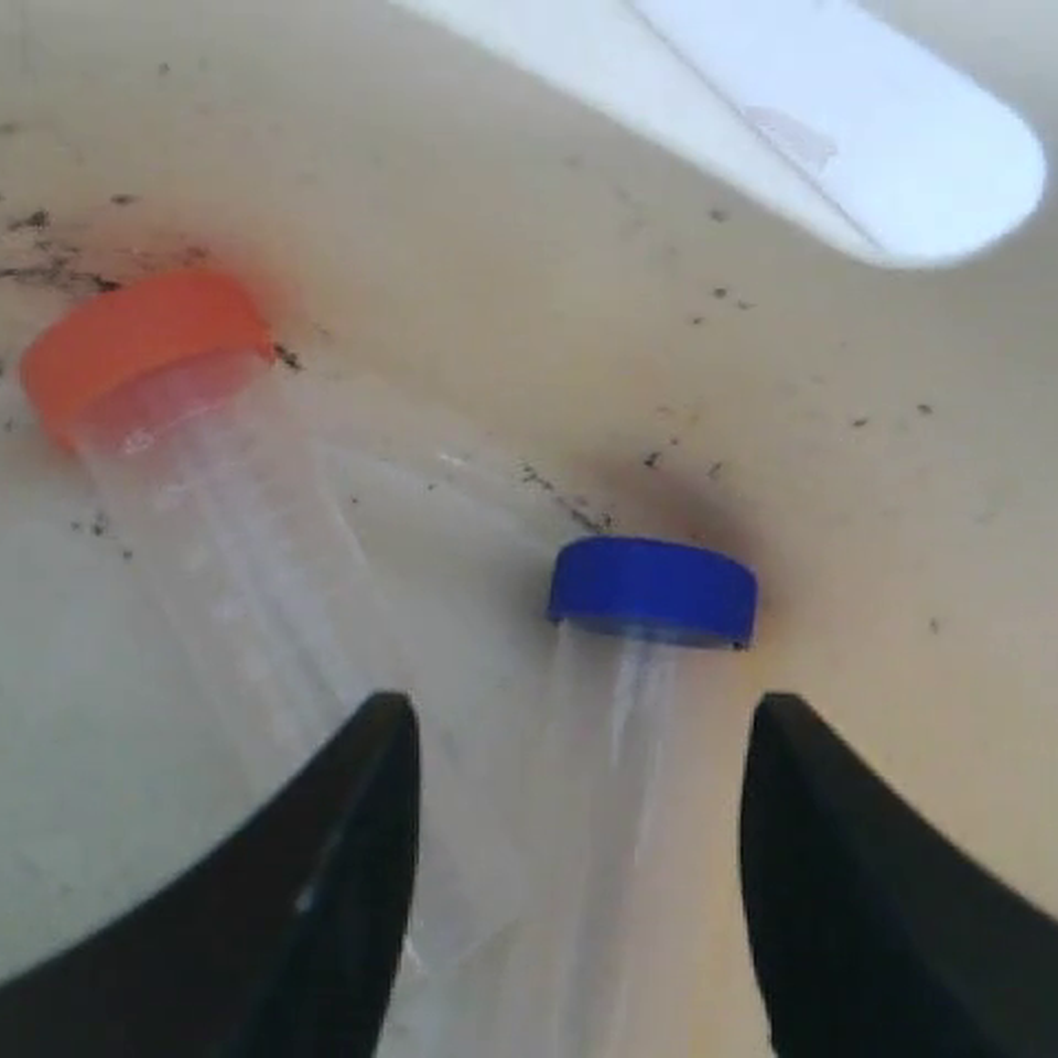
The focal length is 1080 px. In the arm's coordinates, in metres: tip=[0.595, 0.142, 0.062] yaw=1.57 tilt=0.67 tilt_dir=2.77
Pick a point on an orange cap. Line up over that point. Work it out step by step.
Orange cap: at (78, 375)
Where the gripper would land: (485, 767)
Offset right in the picture ≈ -0.065 m
Offset up in the picture ≈ 0.055 m
Picture right, in the arm's axes = (cos(yaw), sin(yaw)) = (cos(1.57), sin(1.57)) = (0.001, 1.000)
Picture up, in the arm's axes = (-sin(yaw), cos(yaw)) = (-1.000, 0.001)
Move = offset right * picture right + offset up * picture up = -0.065 * (0.001, 1.000) + 0.055 * (-1.000, 0.001) = (-0.055, -0.065) m
Goal = tip + move = (0.595, 0.142) + (-0.055, -0.065) = (0.540, 0.077) m
Length of the move = sqrt((-0.055)^2 + (-0.065)^2) = 0.085 m
Lined up before the move (within 0.02 m)? 0.085 >= 0.02, so no
